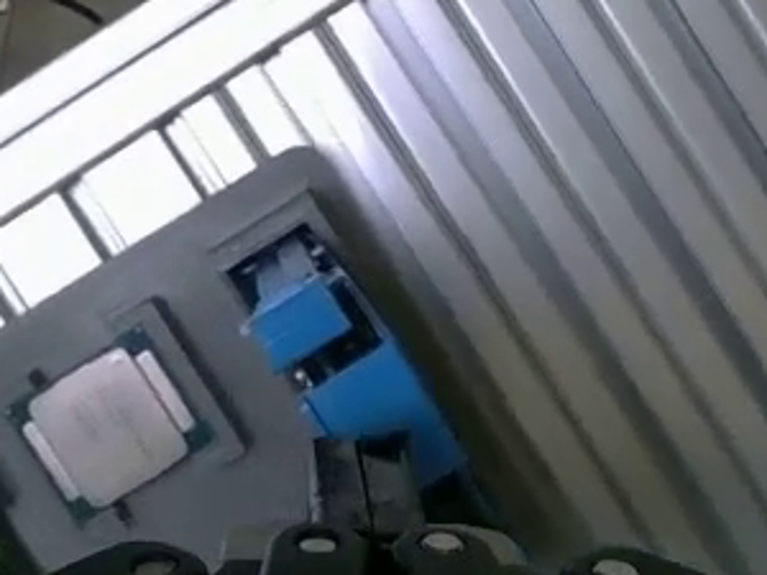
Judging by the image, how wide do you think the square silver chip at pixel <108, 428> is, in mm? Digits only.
48
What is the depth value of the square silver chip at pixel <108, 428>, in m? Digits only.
0.319
